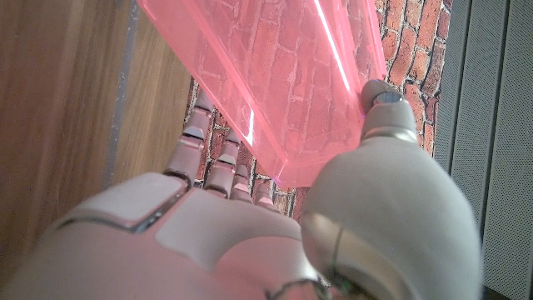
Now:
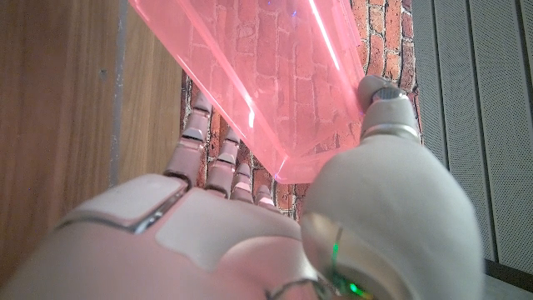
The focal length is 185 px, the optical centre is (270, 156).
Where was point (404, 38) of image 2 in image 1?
[437, 38]
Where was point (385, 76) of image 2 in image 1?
[409, 75]
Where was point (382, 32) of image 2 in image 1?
[416, 27]
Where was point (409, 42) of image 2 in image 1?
[441, 43]
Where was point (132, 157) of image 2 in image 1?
[138, 102]
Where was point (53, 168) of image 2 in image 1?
[54, 87]
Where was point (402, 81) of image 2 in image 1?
[426, 83]
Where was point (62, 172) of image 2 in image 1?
[63, 94]
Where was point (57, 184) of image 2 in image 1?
[57, 107]
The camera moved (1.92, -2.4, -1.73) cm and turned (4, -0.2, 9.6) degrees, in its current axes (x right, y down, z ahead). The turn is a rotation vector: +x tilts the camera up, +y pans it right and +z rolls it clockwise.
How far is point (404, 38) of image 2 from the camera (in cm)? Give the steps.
Match in image 1: (437, 38)
Lens distortion: small, but non-square pixels can throw off triangulation
Depth by eye ≈ 70.3 cm
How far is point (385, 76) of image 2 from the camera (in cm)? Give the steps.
Match in image 1: (409, 75)
Lens distortion: small, but non-square pixels can throw off triangulation
Depth by eye ≈ 68.7 cm
